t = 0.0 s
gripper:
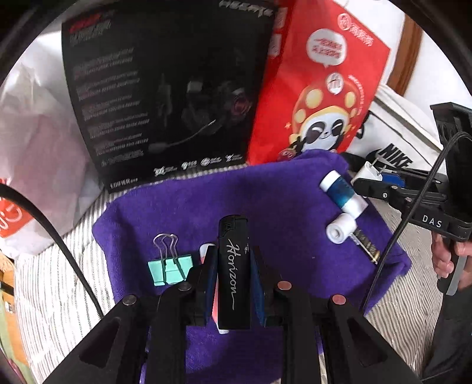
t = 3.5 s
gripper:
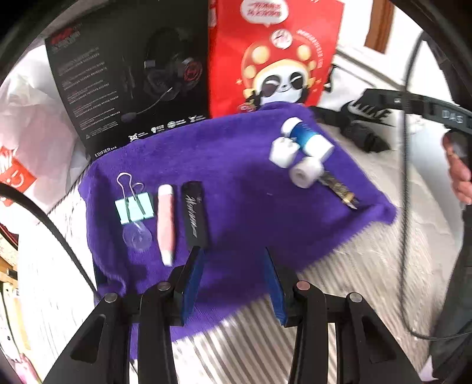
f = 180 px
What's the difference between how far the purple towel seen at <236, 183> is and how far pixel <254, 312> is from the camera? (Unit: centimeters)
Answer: 6.7cm.
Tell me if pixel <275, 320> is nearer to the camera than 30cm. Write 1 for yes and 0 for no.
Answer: 1
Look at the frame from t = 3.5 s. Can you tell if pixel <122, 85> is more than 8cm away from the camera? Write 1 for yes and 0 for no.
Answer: 1
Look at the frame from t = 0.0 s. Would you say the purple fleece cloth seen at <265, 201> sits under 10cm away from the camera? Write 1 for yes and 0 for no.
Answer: 0
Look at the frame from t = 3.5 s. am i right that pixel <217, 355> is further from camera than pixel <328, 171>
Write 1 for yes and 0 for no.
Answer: 0
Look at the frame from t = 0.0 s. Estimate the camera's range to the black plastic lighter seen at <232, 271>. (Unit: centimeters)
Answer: 10.9cm.
